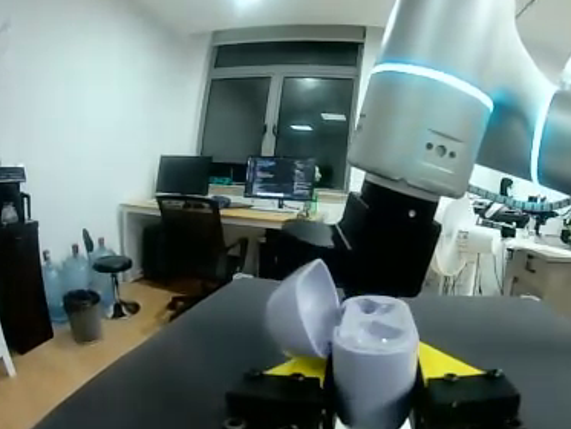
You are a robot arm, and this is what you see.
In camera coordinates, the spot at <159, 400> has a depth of 10.7 inches.
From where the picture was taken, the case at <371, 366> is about 3.2 inches away.
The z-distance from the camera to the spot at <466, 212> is 44.0 inches.
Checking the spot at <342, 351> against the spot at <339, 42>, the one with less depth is the spot at <342, 351>.
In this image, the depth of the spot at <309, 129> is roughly 121.4 inches.
